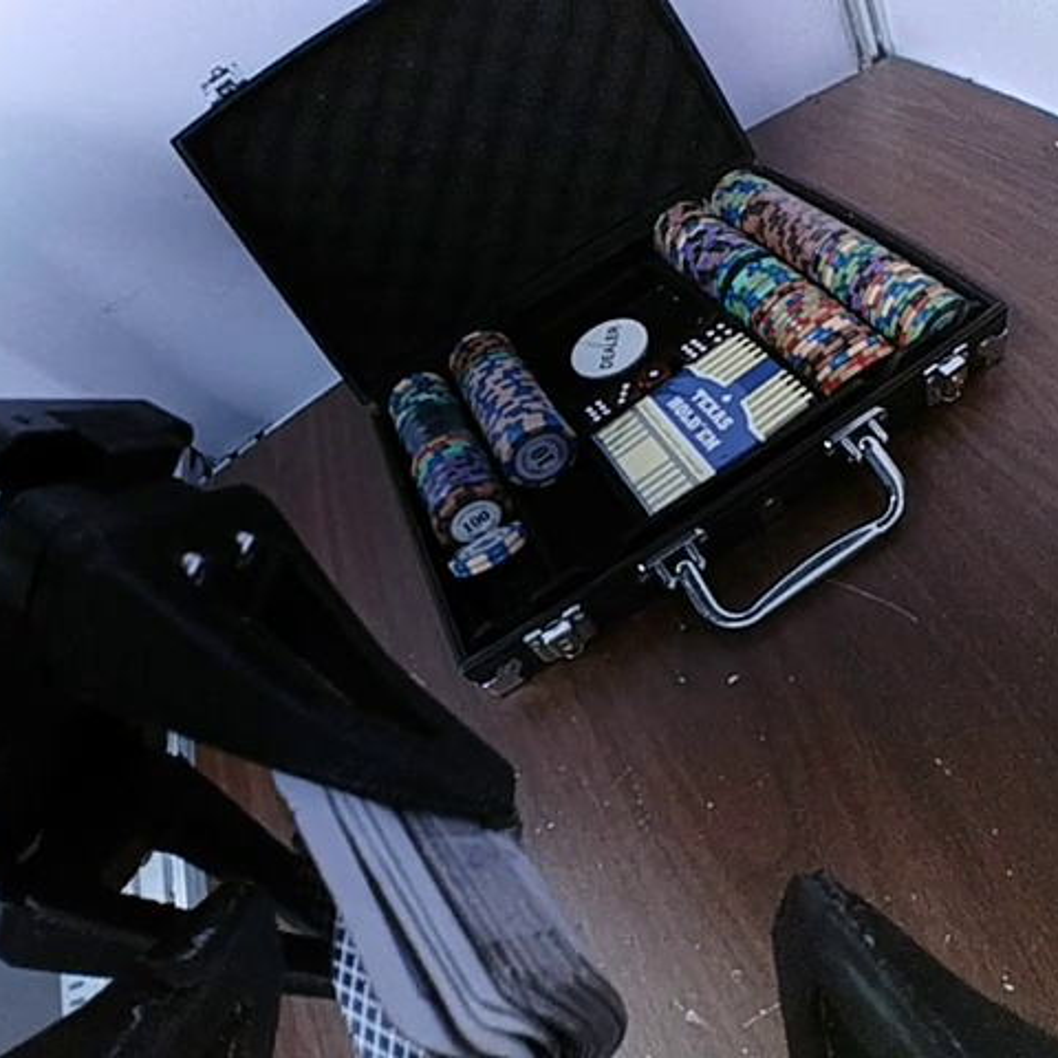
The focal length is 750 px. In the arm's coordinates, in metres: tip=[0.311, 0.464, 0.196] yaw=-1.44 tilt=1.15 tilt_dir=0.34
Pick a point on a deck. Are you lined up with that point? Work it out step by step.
Deck: pixel (461, 913)
Going straight down, the gripper lands at: (527, 925)
Error right in the image ≈ -0.006 m
Error up in the image ≈ 0.001 m
Image right, in the arm's axes = (cos(yaw), sin(yaw)) = (cos(-1.44), sin(-1.44)) = (0.130, -0.991)
Image up, in the arm's axes = (-sin(yaw), cos(yaw)) = (0.991, 0.130)
Move = error right × image right + error up × image up = -0.006 × (0.130, -0.991) + 0.001 × (0.991, 0.130) = (0.000, 0.006) m
Target = tip + move = (0.311, 0.464) + (0.000, 0.006) = (0.311, 0.470) m
Length of the move = √(0.000² + 0.006²) = 0.006 m
Lined up (within 0.02 m)? 0.006 < 0.02, so yes
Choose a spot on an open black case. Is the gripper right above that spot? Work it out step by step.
Open black case: pixel (684, 400)
Going straight down, the gripper lands at: (527, 925)
Error right in the image ≈ 0.018 m
Error up in the image ≈ 0.247 m
Image right, in the arm's axes = (cos(yaw), sin(yaw)) = (cos(-1.44), sin(-1.44)) = (0.130, -0.991)
Image up, in the arm's axes = (-sin(yaw), cos(yaw)) = (0.991, 0.130)
Move = error right × image right + error up × image up = 0.018 × (0.130, -0.991) + 0.247 × (0.991, 0.130) = (0.247, 0.014) m
Target = tip + move = (0.311, 0.464) + (0.247, 0.014) = (0.558, 0.478) m
Length of the move = √(0.247² + 0.014²) = 0.247 m
Lined up (within 0.02 m)? 0.247 ≥ 0.02, so no
